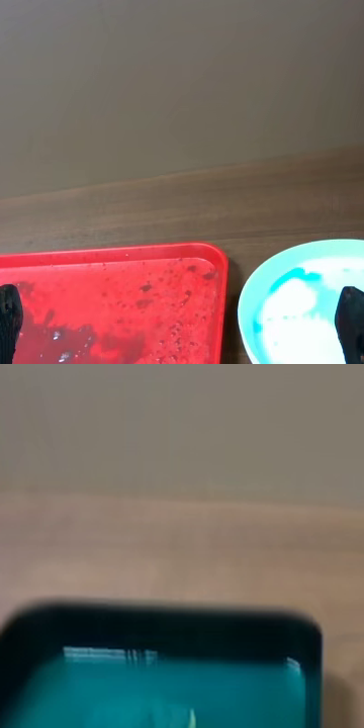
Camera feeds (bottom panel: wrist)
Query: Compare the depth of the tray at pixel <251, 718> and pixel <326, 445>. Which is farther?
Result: pixel <326, 445>
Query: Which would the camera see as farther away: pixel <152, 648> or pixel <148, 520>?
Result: pixel <148, 520>
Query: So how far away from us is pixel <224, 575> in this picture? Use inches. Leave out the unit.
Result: 19.6
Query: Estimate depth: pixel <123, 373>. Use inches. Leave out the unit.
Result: 23.6
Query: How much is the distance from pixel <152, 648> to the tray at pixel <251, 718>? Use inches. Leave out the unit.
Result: 3.4
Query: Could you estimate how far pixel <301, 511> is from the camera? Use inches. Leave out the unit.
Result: 23.8
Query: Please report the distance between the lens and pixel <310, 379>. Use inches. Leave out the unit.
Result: 22.0
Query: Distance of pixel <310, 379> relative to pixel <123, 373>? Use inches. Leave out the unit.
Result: 6.9
